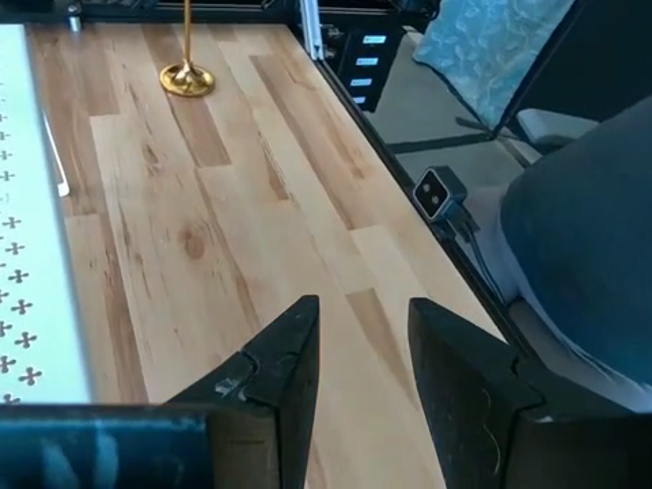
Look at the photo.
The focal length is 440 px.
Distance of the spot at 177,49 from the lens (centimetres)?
61.3 centimetres
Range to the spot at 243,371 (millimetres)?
68 millimetres
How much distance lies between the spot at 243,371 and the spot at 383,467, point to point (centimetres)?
30.3 centimetres
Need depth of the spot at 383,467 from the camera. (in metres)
0.327 metres
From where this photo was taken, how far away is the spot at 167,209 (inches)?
17.1 inches
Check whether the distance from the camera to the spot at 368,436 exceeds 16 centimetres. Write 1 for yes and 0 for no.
1
